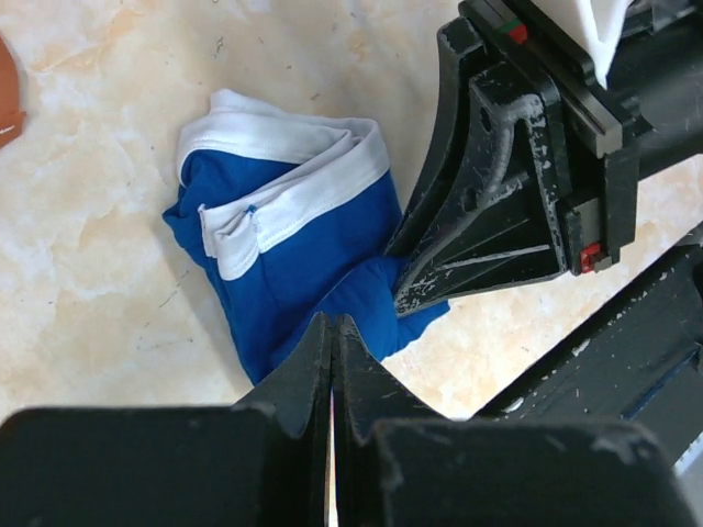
From this vantage point, how far off is the spot at 211,313? Answer in cm. Format: JSON
Answer: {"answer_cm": 20.9}
Which one is less deep in the scene, the spot at 655,329 or the spot at 3,306? Format: JSON
Answer: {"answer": "spot at 3,306"}
Of the two, the spot at 591,401 and the spot at 702,258, which one is farther back? Format: JSON
Answer: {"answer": "spot at 702,258"}
Distance of the spot at 598,408 from camera < 60cm? Format: JSON
Answer: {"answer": true}
